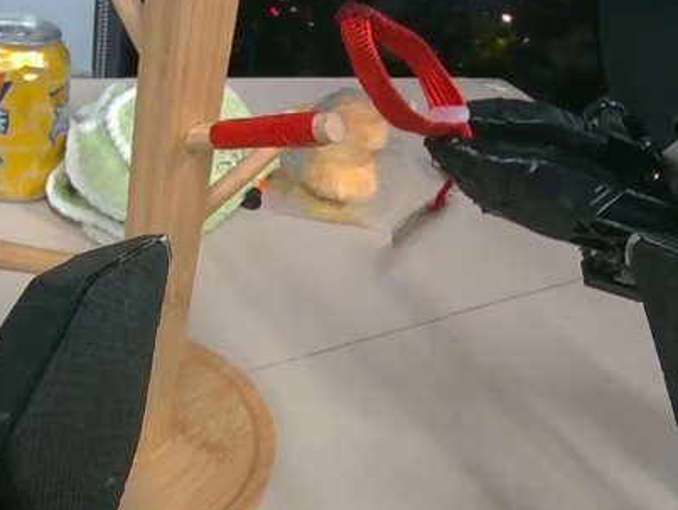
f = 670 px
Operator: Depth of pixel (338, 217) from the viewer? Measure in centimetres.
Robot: 54 cm.
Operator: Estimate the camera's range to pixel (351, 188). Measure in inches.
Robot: 21 in.
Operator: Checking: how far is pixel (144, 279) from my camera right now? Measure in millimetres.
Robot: 95 mm.
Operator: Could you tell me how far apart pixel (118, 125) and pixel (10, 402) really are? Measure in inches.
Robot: 18 in.
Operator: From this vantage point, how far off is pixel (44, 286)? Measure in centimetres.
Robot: 8 cm.
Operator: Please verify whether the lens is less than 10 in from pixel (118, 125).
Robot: Nope.
